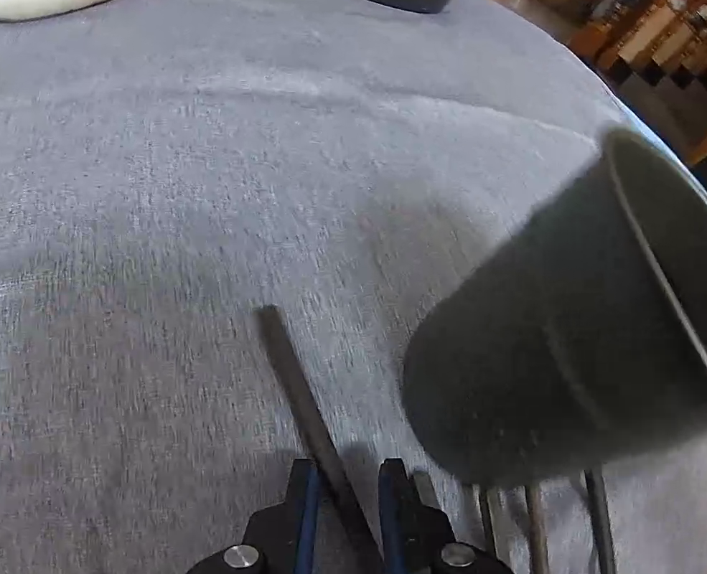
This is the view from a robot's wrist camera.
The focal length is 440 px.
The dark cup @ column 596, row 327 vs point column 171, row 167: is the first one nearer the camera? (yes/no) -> Yes.
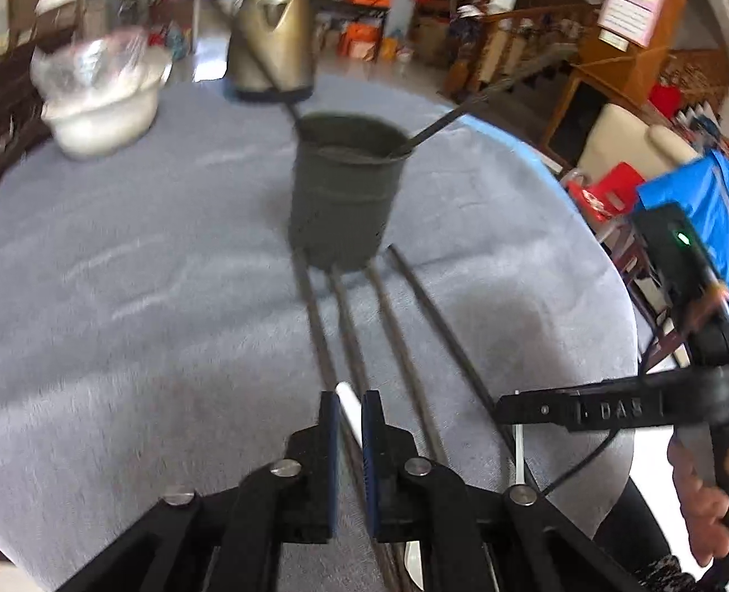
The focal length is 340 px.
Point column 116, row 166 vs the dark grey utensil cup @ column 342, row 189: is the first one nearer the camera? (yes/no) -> No.
